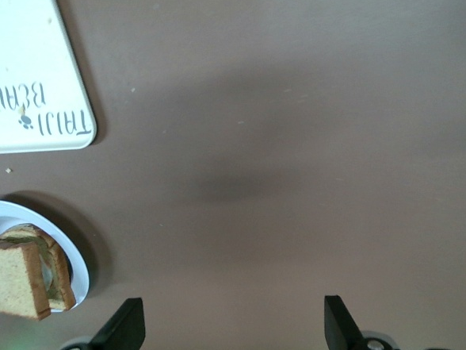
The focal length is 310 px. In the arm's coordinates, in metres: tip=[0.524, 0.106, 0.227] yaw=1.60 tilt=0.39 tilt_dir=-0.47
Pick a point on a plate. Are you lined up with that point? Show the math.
Plate: at (13, 213)
Going straight down, the gripper lands at: (280, 155)
Gap right in the image: about -0.382 m
Gap up in the image: about -0.096 m
Image right, in the arm's axes = (cos(yaw), sin(yaw)) = (cos(1.60), sin(1.60)) = (-0.029, 1.000)
Image up, in the arm's axes = (-sin(yaw), cos(yaw)) = (-1.000, -0.029)
Move = gap right * image right + gap up * image up = -0.382 * (-0.029, 1.000) + (-0.096) * (-1.000, -0.029) = (0.107, -0.379) m
Goal = tip + move = (0.524, 0.106) + (0.107, -0.379) = (0.631, -0.273) m
Distance to move = sqrt(0.107^2 + (-0.379)^2) = 0.394 m
Lined up (within 0.02 m)? 0.394 >= 0.02, so no
